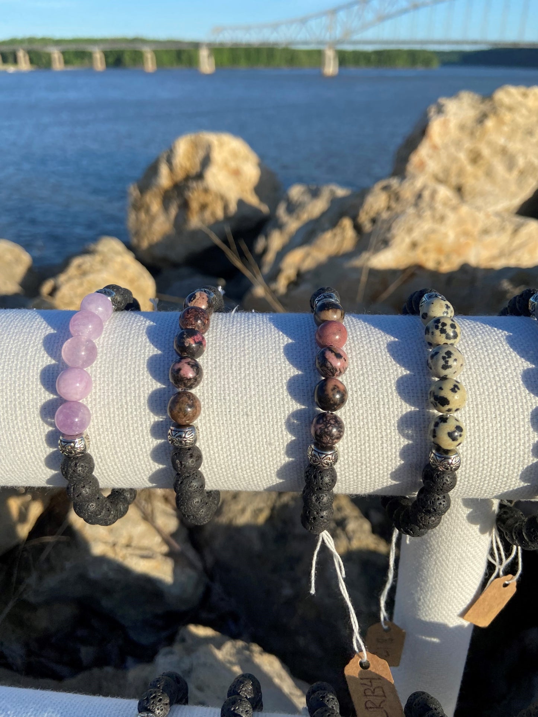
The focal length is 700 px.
Tell me the distance between the camera and the kraft paper tag at (490, 602). In centimeters, please. Answer in JSON. Answer: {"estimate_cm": 20.4}
Tell me the distance between the camera and the white string at (341, 585). In centimeters, please. Answer in JSON. Answer: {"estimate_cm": 19.1}
Tell me the distance between the camera and the beaded bracelet at (328, 404). In centimeters, please. Answer in JSON. Answer: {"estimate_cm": 16.7}
Tell me the distance between the camera and the rose quartz bracelet at (80, 413). In centimeters, please. Answer in JSON. Answer: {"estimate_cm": 17.0}
Tell me the distance between the camera and the spot at pixel (347, 449). In centimeters, please. Answer in JSON. Answer: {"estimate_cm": 17.5}
Tell me the distance between the camera and the spot at pixel (387, 369). In centimeters, please. Answer in JSON. Answer: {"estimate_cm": 17.5}
Depth to the spot at pixel (26, 507), please. In centimeters, please. Answer in JSON. Answer: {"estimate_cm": 26.6}
What is the true 3D distance from the beaded bracelet at (328, 404) to the rose quartz bracelet at (80, 413), in centimeters? Answer in JSON. Answer: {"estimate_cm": 6.0}
